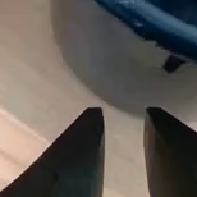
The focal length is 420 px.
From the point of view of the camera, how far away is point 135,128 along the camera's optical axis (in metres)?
0.161

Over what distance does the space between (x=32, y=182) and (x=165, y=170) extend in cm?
2.9

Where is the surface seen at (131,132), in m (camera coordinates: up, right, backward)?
(-0.012, 0.012, -0.161)

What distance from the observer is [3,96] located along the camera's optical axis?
0.158 meters

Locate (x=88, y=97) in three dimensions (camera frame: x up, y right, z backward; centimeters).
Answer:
(0.1, -0.4, -16.2)

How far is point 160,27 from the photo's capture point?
0.065 m

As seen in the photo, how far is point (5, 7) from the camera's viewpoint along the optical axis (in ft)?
0.541

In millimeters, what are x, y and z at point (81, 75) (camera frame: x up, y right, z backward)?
(9, -7, -162)

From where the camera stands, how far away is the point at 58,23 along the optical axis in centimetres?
16.4

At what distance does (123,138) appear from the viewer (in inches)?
6.29

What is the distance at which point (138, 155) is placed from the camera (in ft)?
0.523

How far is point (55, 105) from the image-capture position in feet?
0.524

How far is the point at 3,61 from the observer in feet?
0.529

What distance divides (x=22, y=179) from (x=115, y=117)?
93 mm

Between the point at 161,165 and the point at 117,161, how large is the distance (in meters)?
0.070
